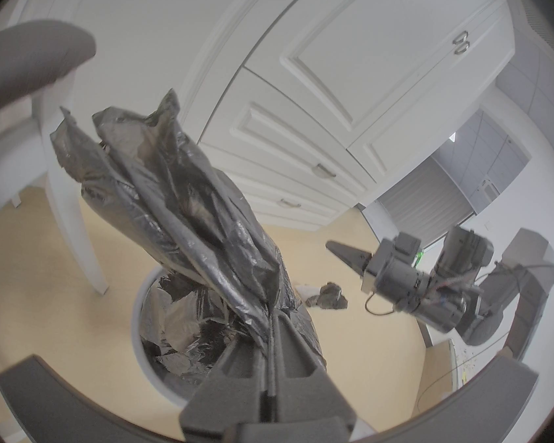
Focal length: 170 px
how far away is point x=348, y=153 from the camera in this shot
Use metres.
0.529 m.

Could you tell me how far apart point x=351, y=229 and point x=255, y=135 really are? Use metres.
It's about 1.472 m.

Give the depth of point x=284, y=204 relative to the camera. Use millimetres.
Roughly 666 mm.

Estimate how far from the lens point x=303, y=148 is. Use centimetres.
The depth is 45.6 cm.

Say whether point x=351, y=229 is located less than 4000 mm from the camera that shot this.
yes

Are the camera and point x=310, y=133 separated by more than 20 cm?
yes

